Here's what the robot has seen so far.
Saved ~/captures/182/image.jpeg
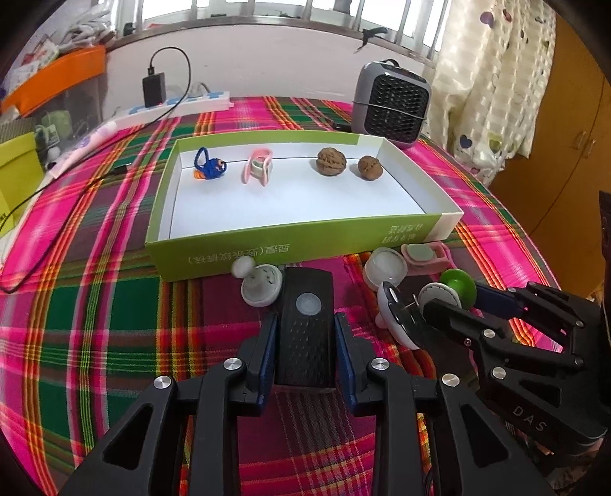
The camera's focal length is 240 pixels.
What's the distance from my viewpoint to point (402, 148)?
32.6 centimetres
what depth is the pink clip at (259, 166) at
20.3 centimetres
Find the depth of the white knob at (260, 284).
12.4 centimetres
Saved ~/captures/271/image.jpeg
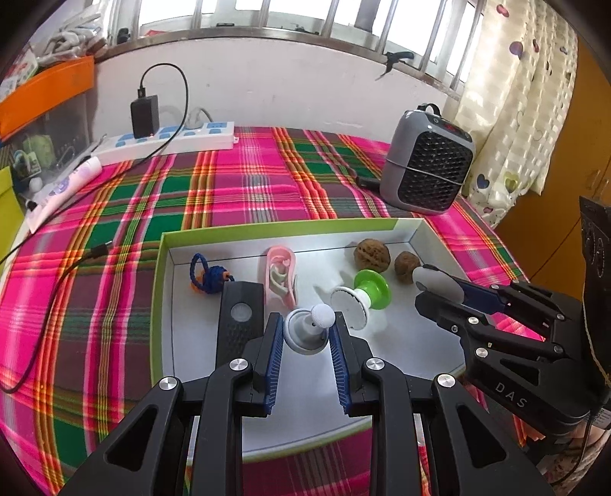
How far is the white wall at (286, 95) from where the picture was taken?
42.1 centimetres
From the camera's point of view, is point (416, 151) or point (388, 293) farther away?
point (416, 151)
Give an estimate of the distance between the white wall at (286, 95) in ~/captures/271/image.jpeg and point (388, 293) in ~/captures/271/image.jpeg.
47.4 centimetres
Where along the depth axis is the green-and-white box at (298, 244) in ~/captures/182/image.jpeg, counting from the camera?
13.8 centimetres
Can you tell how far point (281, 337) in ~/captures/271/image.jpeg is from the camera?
10.7 centimetres
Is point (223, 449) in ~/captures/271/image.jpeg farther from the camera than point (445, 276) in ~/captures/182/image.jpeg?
no
